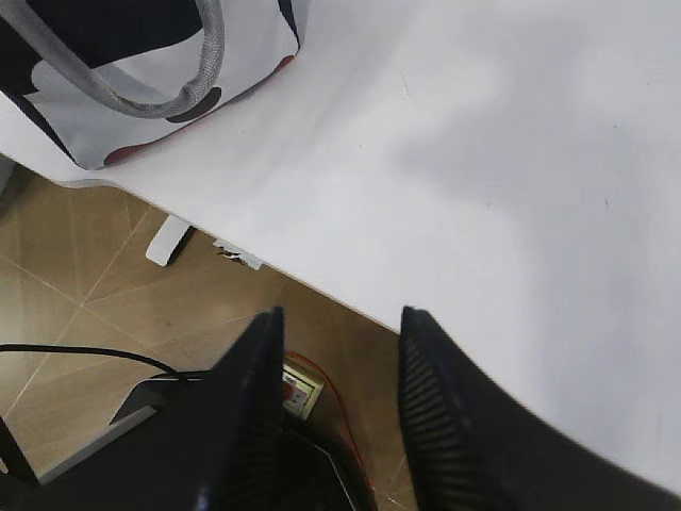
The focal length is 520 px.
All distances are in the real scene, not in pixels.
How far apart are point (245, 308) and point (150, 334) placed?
8.87 inches

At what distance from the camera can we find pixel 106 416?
1155 mm

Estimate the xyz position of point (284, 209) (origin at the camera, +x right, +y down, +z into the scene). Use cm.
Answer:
(-5.2, -2.4, 46.2)

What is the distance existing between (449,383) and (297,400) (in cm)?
113.1

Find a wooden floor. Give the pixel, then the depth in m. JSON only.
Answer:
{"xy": [128, 286], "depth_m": 1.272}

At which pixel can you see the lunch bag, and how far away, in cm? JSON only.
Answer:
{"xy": [161, 75], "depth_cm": 40.0}

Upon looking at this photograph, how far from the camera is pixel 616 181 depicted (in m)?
0.437

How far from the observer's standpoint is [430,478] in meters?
0.091

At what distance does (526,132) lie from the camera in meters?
0.460

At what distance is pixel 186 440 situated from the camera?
0.232ft

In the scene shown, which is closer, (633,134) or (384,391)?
(633,134)

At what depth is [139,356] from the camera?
1.193 meters

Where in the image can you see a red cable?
(337, 397)

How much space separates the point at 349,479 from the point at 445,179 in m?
0.818

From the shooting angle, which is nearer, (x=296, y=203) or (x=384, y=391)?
(x=296, y=203)

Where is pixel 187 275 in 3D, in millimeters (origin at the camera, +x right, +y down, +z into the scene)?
(-381, 96, 1284)

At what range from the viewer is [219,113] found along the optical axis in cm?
50.2

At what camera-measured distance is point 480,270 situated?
16.77 inches

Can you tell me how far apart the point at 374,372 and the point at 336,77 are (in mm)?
820
